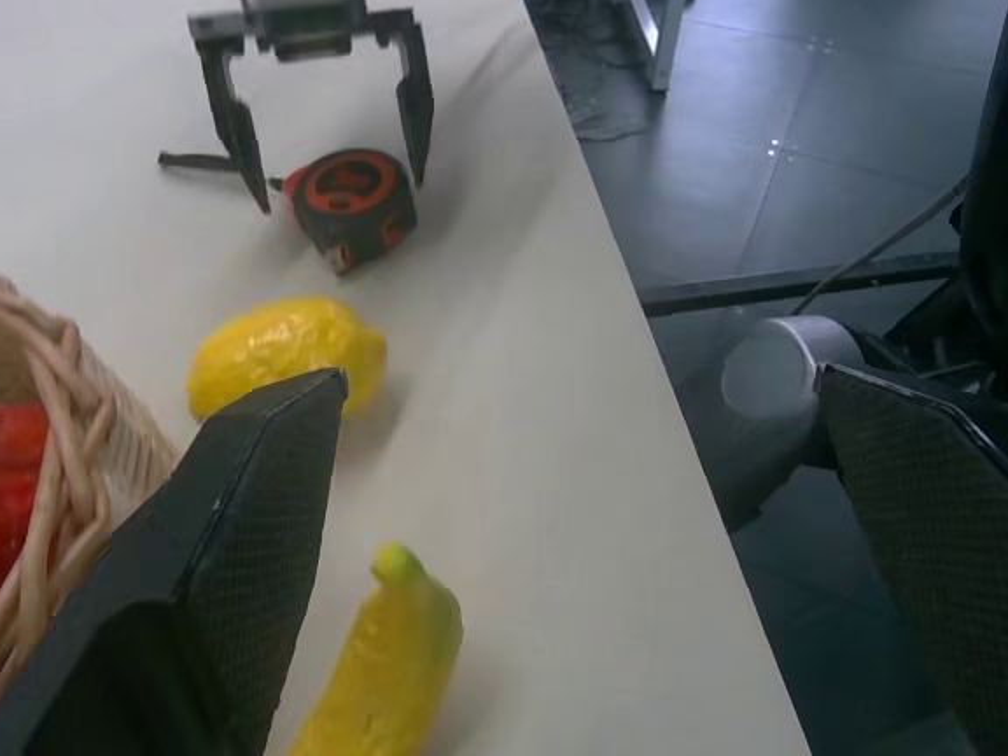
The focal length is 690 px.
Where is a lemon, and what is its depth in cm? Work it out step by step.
Location: (291, 336)
Endpoints: (194, 360), (385, 355)
Size in pixels = sqrt((385 - 194)^2 + (360 - 355)^2) = 191 px
Actual size ≈ 7.1 cm
Depth = focal length * actual size / size in pixels = 690 * 7.1 / 191 = 25.6 cm
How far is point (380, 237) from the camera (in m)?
0.329
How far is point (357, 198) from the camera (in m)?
0.323
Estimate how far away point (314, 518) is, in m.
0.085
